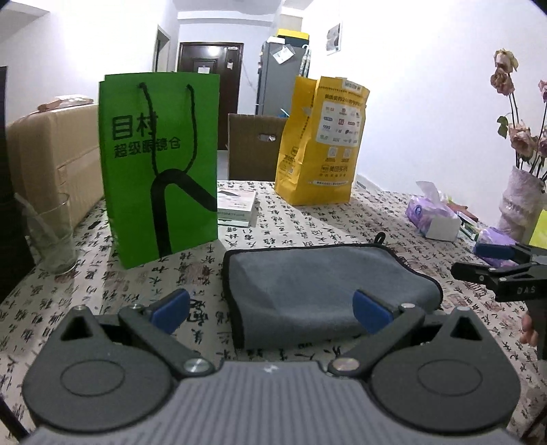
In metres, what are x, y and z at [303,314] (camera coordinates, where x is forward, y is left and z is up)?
(0.267, -0.034, -0.093)

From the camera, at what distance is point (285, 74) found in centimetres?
268.8

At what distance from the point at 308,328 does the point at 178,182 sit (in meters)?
0.260

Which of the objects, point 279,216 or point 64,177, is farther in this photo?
point 279,216

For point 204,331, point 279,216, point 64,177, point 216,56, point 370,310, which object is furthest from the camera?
point 216,56

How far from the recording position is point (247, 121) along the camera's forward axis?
1.192 m

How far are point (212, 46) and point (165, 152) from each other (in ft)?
15.417

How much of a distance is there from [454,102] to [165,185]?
114.4 centimetres

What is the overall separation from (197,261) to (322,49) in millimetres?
2749

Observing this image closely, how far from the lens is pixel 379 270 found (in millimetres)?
372

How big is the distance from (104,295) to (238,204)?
0.320m

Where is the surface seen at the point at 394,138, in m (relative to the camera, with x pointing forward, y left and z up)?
(1.271, -0.694, 0.510)

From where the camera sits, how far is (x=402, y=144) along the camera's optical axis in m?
1.200

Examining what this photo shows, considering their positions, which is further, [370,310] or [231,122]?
[231,122]

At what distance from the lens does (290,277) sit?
1.108 ft

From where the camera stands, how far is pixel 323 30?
209.4 cm

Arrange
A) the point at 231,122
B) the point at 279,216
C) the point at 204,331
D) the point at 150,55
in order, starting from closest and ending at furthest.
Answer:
the point at 204,331
the point at 279,216
the point at 231,122
the point at 150,55

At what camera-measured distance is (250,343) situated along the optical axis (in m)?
0.231

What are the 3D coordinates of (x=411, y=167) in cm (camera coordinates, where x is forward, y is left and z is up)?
(114.8, -71.5, 31.2)

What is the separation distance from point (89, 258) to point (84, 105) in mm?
309

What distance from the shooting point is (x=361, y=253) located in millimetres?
415

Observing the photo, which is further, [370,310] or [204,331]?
[204,331]

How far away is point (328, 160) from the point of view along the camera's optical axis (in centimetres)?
54.9
